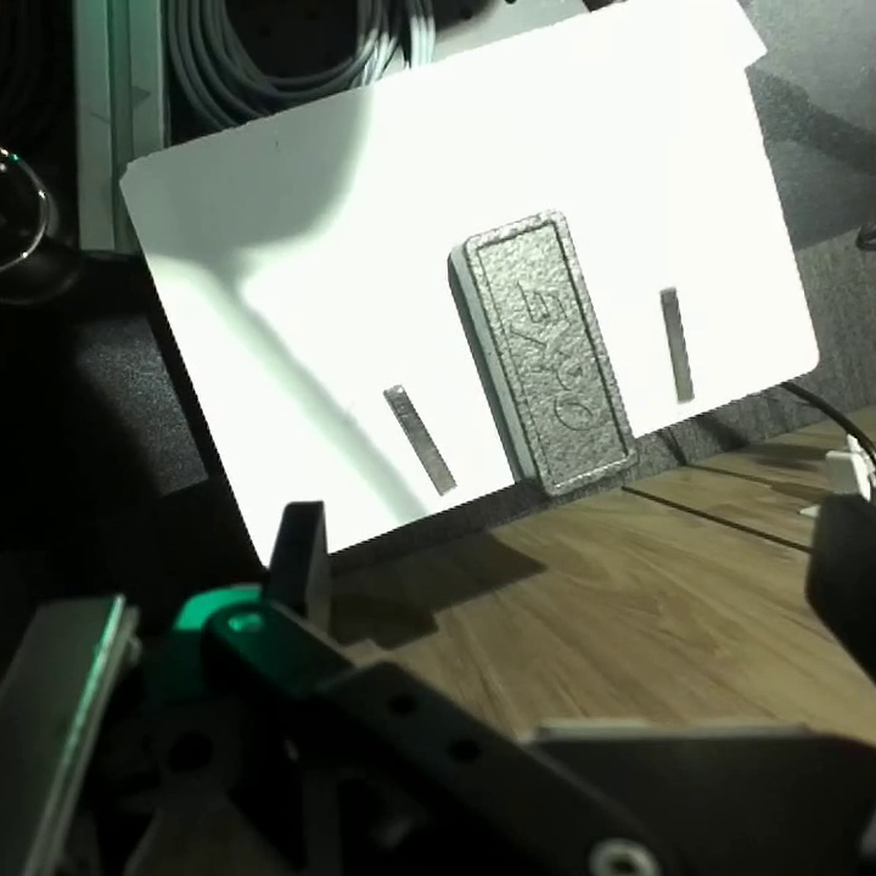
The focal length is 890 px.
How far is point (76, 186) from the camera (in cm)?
42.0
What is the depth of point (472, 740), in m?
0.085
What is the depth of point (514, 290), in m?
0.426
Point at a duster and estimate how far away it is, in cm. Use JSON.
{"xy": [552, 354], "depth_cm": 42.8}
